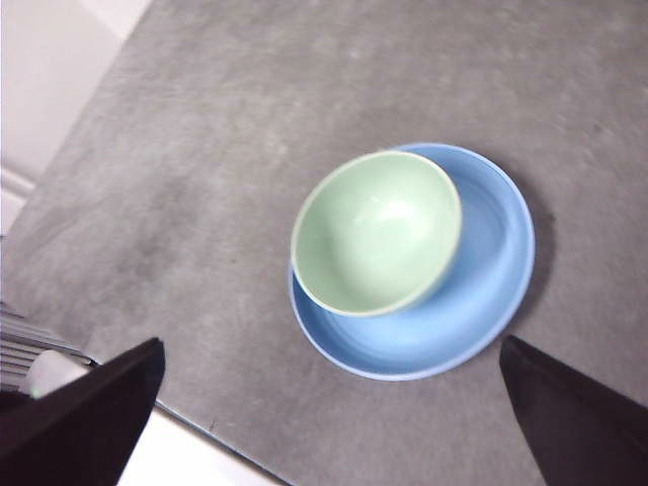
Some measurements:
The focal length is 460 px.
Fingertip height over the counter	229 millimetres
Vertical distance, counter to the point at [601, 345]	0 millimetres
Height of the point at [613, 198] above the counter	0 millimetres
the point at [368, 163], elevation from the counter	51 millimetres
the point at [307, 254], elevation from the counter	47 millimetres
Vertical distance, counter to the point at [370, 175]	39 millimetres
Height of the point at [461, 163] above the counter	18 millimetres
